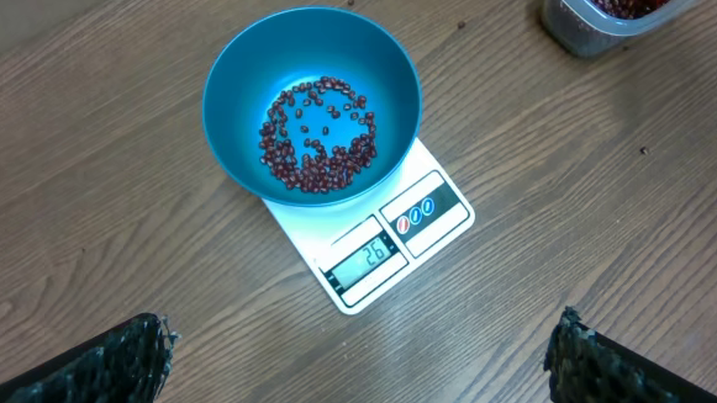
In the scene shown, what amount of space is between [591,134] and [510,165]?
0.310 feet

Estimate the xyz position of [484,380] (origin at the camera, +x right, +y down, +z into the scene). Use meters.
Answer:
(0.110, 0.157, 0.351)

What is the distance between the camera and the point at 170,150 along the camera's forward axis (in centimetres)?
40.3

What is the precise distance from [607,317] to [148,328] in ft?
1.30

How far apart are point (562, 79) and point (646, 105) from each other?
9.1 cm

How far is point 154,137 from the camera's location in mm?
407

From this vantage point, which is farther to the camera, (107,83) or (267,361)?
(107,83)

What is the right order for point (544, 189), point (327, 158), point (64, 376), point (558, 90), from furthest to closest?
point (558, 90) → point (544, 189) → point (327, 158) → point (64, 376)

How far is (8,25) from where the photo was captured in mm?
439

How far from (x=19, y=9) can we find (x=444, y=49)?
1.559 ft

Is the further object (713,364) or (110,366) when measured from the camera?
(713,364)

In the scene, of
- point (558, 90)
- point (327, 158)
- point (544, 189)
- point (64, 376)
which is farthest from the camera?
point (558, 90)

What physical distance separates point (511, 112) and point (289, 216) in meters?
0.25

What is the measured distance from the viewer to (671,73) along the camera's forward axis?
42.5 cm

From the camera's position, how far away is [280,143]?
1.170 feet

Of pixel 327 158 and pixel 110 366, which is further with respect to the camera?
pixel 327 158

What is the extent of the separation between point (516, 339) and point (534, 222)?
0.11m

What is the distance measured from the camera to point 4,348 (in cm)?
35.6

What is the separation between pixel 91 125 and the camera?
41.0cm

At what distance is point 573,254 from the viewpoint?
0.38 m

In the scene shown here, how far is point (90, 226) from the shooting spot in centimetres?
38.4

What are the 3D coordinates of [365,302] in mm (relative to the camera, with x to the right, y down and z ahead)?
(7, 88, 352)

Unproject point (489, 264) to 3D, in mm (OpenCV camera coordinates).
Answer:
(122, 59, 375)
